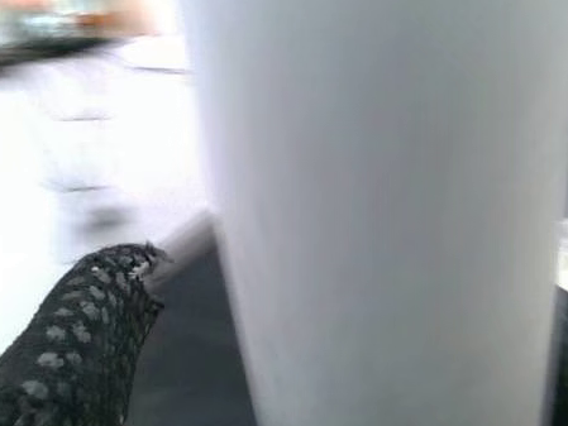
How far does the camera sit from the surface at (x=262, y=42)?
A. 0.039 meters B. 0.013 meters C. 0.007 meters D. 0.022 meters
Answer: A. 0.039 meters
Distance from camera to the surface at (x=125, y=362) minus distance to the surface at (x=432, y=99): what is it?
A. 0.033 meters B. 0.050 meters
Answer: A. 0.033 meters
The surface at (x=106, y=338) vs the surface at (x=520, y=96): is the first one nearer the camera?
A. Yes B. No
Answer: B. No
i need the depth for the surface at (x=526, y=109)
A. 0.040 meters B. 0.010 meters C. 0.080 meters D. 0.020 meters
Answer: A. 0.040 meters
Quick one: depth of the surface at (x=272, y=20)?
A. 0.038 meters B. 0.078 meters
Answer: A. 0.038 meters
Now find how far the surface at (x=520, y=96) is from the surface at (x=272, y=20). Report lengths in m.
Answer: 0.019 meters
